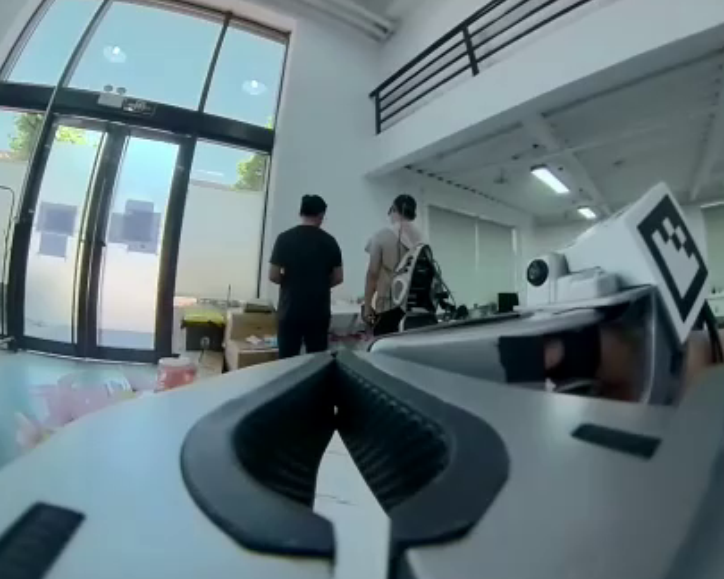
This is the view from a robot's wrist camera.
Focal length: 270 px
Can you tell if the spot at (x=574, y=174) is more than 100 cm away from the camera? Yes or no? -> yes
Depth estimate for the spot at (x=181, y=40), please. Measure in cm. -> About 180.8 cm from the camera.
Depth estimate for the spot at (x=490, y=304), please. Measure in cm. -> Roughly 504.5 cm from the viewpoint.
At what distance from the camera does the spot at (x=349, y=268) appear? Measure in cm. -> That's 303.1 cm.
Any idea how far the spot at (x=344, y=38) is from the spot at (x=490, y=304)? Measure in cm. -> Just about 518.3 cm.
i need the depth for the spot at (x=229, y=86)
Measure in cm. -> The depth is 225.6 cm.
